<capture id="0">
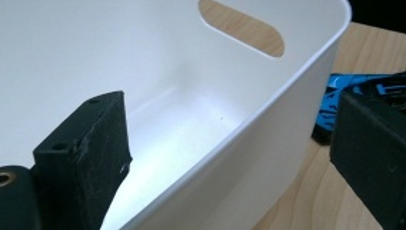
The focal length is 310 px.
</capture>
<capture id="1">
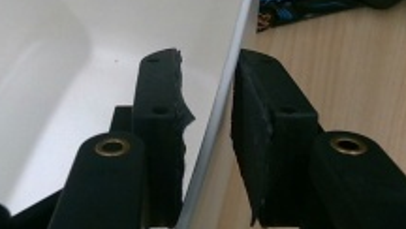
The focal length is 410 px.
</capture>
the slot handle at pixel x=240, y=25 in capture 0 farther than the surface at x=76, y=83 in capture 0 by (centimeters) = 14
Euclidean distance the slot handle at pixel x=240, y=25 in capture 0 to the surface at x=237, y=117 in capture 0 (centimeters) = 17
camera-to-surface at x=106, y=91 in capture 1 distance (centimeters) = 25
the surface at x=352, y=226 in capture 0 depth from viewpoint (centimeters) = 22
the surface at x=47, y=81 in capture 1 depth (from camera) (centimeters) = 26
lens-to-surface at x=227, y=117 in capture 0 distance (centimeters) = 29
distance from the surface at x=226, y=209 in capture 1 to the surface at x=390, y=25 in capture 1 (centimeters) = 17
